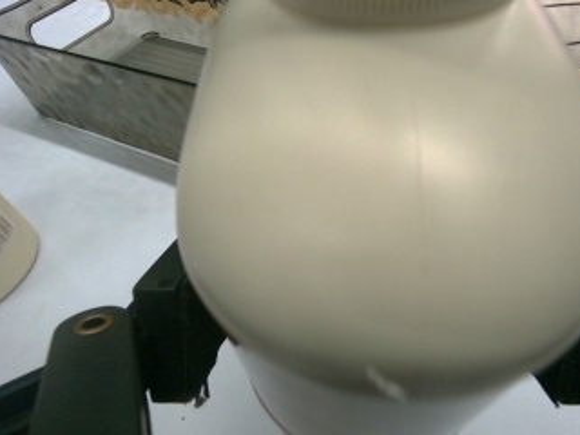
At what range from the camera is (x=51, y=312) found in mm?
235

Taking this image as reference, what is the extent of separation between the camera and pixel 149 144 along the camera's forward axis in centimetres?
30.1

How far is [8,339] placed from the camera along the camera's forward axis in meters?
0.227

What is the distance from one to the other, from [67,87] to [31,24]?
0.088 meters

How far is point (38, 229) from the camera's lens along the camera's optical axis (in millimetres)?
275

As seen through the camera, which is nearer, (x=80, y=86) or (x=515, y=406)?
(x=515, y=406)

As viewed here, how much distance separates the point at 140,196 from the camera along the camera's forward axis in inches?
11.22

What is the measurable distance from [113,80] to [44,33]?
279 mm

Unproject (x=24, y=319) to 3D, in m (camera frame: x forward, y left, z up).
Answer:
(0.234, 0.148, -0.058)

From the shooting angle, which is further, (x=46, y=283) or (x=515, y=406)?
(x=46, y=283)

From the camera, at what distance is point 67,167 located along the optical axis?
0.311 meters

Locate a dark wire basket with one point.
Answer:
(77, 93)

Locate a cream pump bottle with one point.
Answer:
(394, 182)

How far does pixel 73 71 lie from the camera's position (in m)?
0.275

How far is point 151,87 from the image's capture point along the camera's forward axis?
247 millimetres

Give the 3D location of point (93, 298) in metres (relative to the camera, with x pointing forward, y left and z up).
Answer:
(0.238, 0.113, -0.047)

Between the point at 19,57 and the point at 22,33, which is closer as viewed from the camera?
the point at 19,57

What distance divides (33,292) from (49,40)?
327 millimetres
